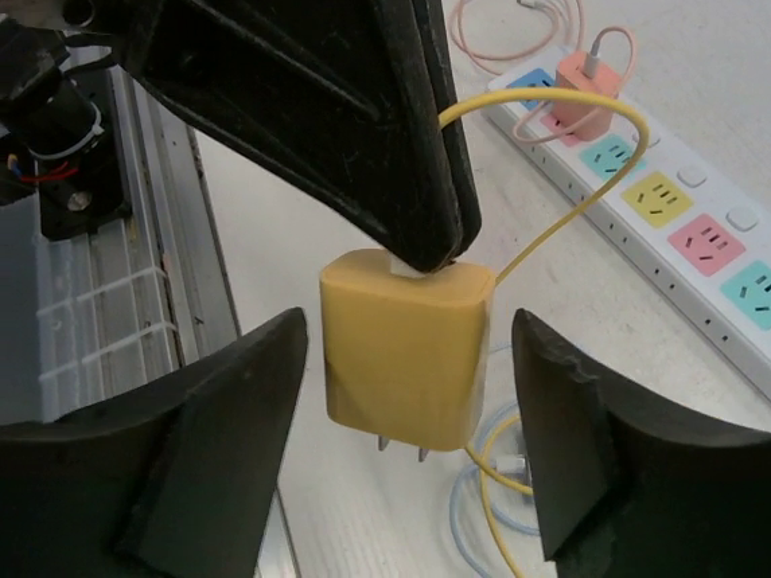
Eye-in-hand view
In this image, the white power strip at (763, 296) sits on the gripper's right.
The axial distance from the jaws to the white power strip at (763, 296) is 10cm.
The yellow plug at (405, 339) lies roughly 2cm from the fingertips.
